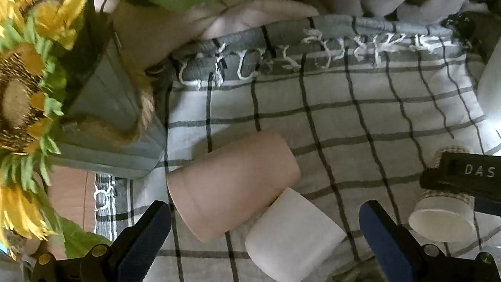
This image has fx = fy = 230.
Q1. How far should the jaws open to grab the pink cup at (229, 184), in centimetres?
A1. I'd estimate 6.4 centimetres.

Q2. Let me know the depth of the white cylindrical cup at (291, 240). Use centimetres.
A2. Approximately 15.6 centimetres.

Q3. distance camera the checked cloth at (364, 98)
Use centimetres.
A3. Depth: 26.4 centimetres.

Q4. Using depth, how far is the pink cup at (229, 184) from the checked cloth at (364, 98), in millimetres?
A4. Somewhere around 194 millimetres.

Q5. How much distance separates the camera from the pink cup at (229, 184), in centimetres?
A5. Maybe 17.7 centimetres.

